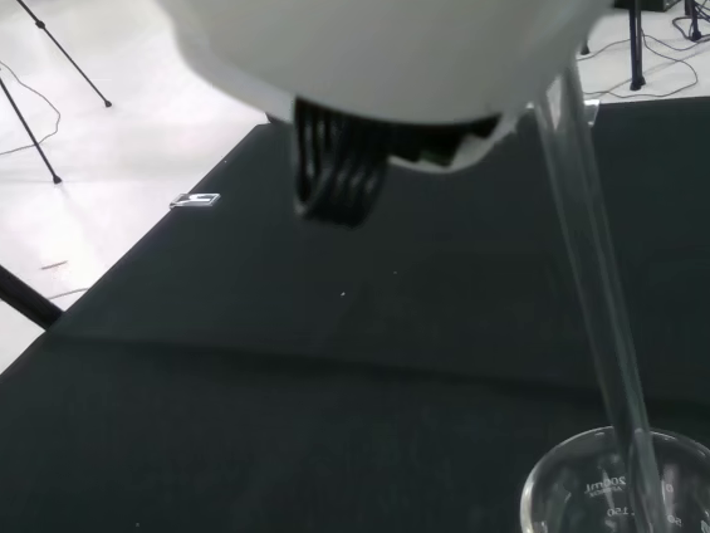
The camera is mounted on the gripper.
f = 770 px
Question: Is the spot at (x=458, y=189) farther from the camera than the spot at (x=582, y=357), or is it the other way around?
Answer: The spot at (x=458, y=189).

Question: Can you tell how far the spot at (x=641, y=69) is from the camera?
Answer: About 2.333 m.

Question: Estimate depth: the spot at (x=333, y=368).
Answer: About 0.471 m.

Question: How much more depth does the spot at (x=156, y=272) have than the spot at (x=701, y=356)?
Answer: About 0.214 m.

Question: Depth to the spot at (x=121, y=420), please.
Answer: About 0.483 m.

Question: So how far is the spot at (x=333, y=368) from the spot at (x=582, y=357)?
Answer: About 0.148 m.

